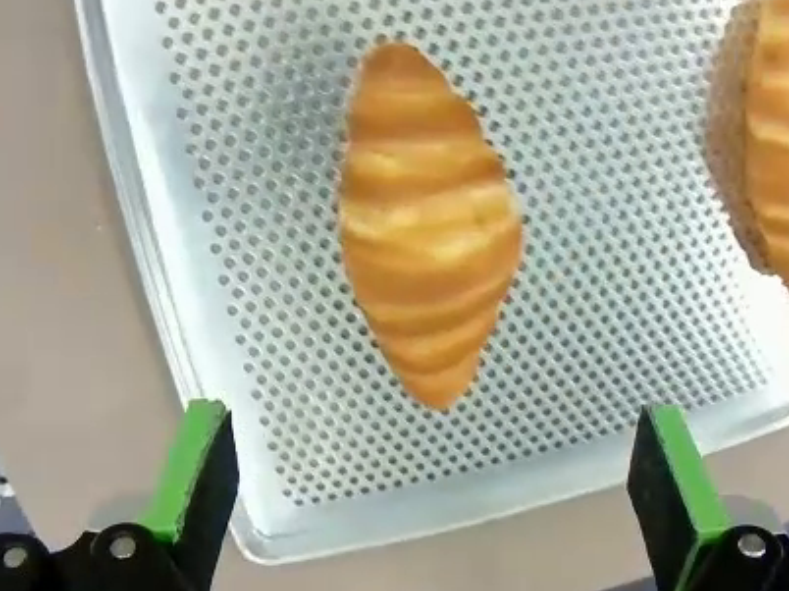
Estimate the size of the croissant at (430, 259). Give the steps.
Real size ≈ 13.7 cm
Edge pixels: (430, 63), (430, 405)
Apparent size = 405 - 63 = 342 px
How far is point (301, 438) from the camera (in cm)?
31.1
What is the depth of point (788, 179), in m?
0.28
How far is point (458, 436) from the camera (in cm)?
32.5
